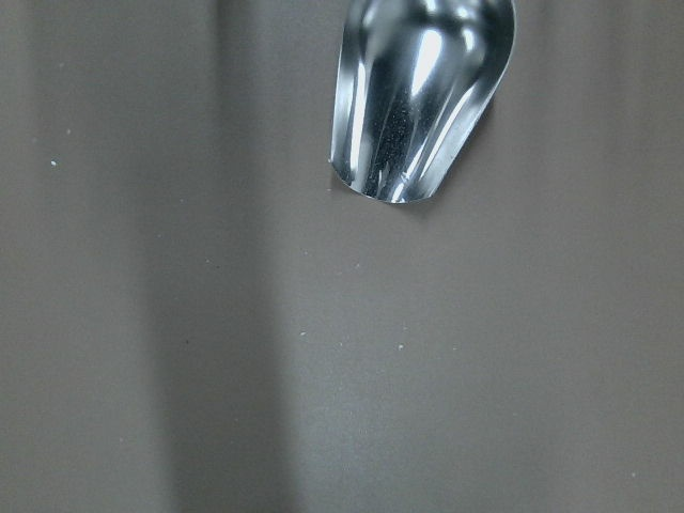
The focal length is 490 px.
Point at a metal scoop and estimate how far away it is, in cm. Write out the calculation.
Pixel: (421, 90)
Endpoints: (334, 91), (489, 105)
Span in the image = sqrt((489 - 334)**2 + (105 - 91)**2) = 156 px
Physical span ~ 9.2 cm
Depth = focal length * physical span / span in the image = 490 * 9.2 / 156 = 28.9 cm
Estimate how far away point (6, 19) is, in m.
0.315
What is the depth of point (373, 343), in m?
0.336
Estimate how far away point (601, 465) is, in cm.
34.4
